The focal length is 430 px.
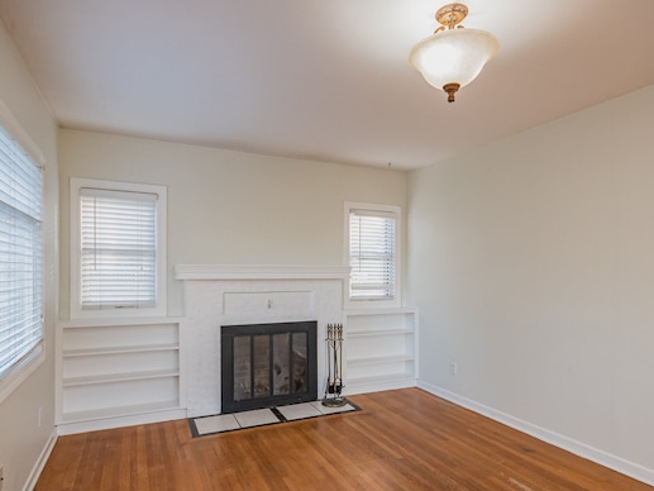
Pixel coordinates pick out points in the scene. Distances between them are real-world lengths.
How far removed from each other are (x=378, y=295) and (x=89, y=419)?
333 centimetres

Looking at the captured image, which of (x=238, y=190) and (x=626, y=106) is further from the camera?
(x=238, y=190)

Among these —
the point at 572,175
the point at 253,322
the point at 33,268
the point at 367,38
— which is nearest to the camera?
the point at 367,38

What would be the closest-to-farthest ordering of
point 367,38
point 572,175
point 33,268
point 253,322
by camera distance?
point 367,38
point 33,268
point 572,175
point 253,322

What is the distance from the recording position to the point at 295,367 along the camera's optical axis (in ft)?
14.8

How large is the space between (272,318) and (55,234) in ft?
6.87

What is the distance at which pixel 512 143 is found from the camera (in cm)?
400

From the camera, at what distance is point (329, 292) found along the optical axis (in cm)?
477

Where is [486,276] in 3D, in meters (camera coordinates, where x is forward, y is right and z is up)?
(4.23, 1.60, -0.32)

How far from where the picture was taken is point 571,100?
125 inches

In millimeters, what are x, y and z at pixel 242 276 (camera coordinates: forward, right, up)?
(4321, -857, -320)

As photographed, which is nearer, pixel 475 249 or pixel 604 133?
pixel 604 133

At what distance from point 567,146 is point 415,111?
1285 mm

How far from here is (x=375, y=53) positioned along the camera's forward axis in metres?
2.52

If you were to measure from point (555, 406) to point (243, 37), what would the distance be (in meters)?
3.60

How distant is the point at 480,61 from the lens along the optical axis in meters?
2.03

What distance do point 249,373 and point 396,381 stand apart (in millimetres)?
1846

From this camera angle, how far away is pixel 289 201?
486 centimetres

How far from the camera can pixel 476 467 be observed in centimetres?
303

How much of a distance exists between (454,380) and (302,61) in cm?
358

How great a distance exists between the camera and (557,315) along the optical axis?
3.51 m

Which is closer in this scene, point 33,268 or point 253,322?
point 33,268

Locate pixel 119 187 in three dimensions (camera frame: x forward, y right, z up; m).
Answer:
(4.10, -1.96, 0.54)
